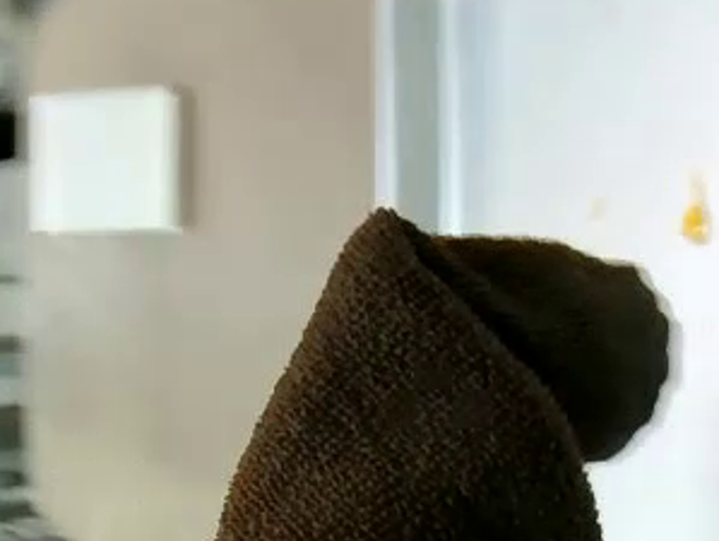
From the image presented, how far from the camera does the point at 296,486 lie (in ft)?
0.396

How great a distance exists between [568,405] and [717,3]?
21.2cm

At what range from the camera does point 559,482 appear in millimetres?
120

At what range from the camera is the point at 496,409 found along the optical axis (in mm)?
121

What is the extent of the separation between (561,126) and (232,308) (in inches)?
11.68

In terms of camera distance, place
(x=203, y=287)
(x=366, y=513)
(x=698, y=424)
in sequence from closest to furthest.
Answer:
(x=366, y=513), (x=698, y=424), (x=203, y=287)

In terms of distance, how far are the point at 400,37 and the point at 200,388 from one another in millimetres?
323

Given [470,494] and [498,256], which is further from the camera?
[498,256]

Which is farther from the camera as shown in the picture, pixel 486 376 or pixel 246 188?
pixel 246 188

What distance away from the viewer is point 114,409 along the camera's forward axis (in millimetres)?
766

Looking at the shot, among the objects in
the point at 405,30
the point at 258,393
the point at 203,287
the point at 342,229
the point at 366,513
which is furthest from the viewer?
the point at 203,287

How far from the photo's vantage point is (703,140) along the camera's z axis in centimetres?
29.3

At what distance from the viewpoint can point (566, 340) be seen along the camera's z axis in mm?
135

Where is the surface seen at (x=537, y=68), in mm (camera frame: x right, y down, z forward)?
(75, -85, 357)

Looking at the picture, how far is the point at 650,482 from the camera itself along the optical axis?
308 mm

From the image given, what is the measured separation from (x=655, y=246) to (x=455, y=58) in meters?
0.137

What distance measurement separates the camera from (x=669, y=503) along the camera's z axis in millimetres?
300

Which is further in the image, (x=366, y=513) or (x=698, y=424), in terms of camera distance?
(x=698, y=424)

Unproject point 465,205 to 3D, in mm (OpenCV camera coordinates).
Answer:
(48, -29, 393)

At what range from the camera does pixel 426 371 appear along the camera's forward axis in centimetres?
12.5

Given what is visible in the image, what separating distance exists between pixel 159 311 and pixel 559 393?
0.578m

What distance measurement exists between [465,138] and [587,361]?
26.8 cm

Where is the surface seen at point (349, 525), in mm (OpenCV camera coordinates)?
(-1, 34, 116)
